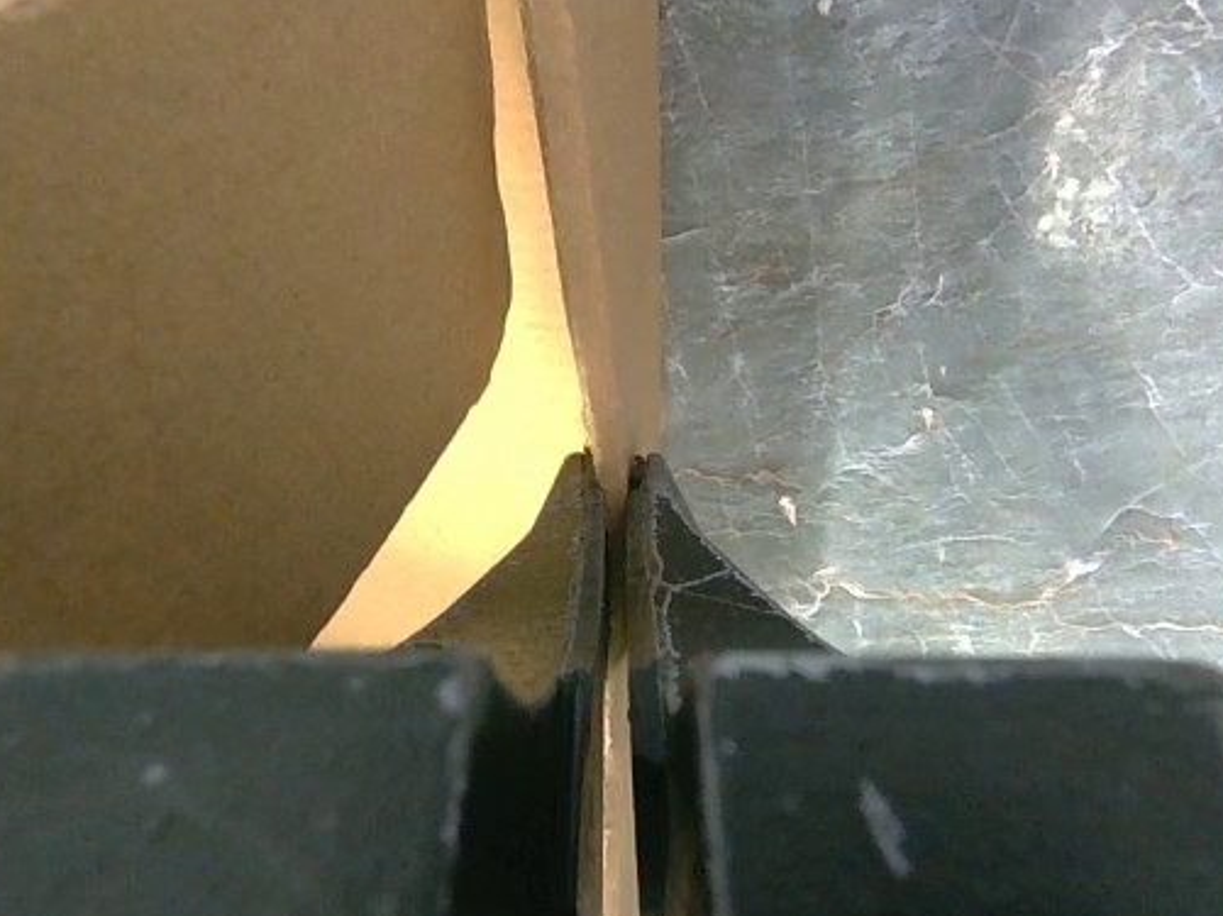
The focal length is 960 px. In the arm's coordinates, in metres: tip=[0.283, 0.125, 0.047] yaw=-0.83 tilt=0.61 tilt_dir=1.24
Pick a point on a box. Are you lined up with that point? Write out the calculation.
Box: pixel (255, 221)
Where the gripper would land if lowered vertically: (686, 389)
Offset right in the picture: about -0.020 m
Offset up in the picture: about 0.049 m
Picture right, in the arm's axes = (cos(yaw), sin(yaw)) = (cos(-0.83), sin(-0.83)) = (0.675, -0.738)
Picture up, in the arm's axes = (-sin(yaw), cos(yaw)) = (0.738, 0.675)
Move = offset right * picture right + offset up * picture up = -0.020 * (0.675, -0.738) + 0.049 * (0.738, 0.675) = (0.023, 0.048) m
Target = tip + move = (0.283, 0.125) + (0.023, 0.048) = (0.306, 0.173) m
Length of the move = sqrt(0.023^2 + 0.048^2) = 0.053 m
Lined up (within 0.02 m)? 0.053 >= 0.02, so no
